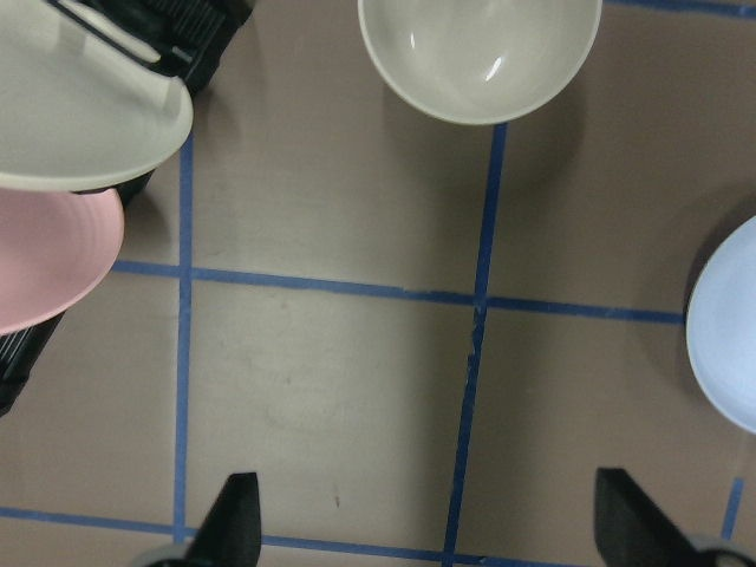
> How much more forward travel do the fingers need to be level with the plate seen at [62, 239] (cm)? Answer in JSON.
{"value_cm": 23.7}
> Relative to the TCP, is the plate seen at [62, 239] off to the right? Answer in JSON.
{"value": false}
